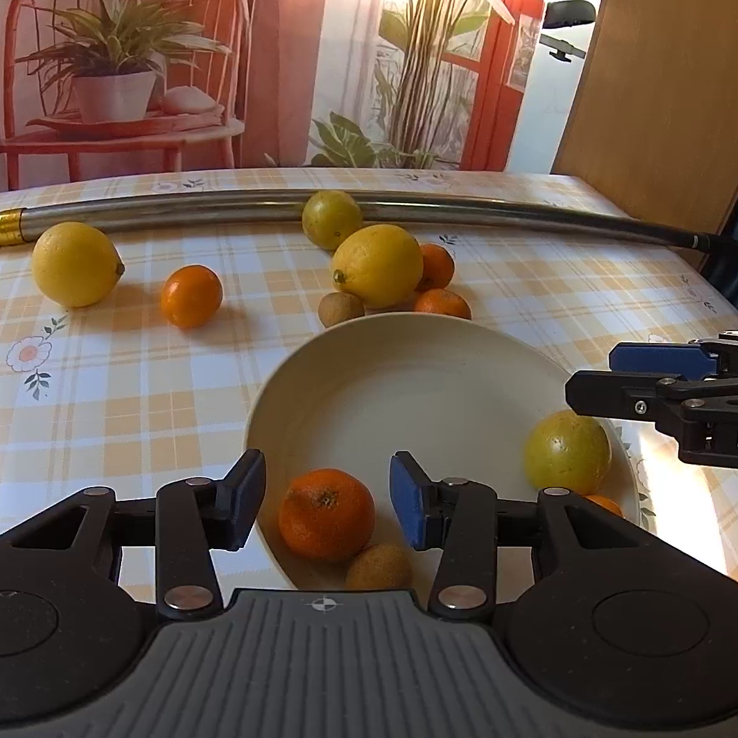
> which way must the small orange at pixel 194,291 travel sideways to end up centred in the photo?
Right.
> Versus the brown fruit at pixel 380,565, is the yellow-green fruit at pixel 76,262 further right or further left in the image?
Left.
> On screen, must the yellow-green fruit at pixel 76,262 move down or up to reach the brown fruit at pixel 380,565?
Down.
> Is the small orange at pixel 194,291 narrow enough for the robot's fingers, which open to 8 cm?
Yep.
> vertically in the picture, does the small orange at pixel 194,291 go down or up to reach the brown fruit at pixel 380,565?
Down.
> camera-relative depth of the brown fruit at pixel 380,565 versus the small orange at pixel 194,291: farther or closer?
Closer.
> depth check: moving the brown fruit at pixel 380,565 to the yellow-green fruit at pixel 76,262, does it go closer to the camera or farther from it?
Farther.
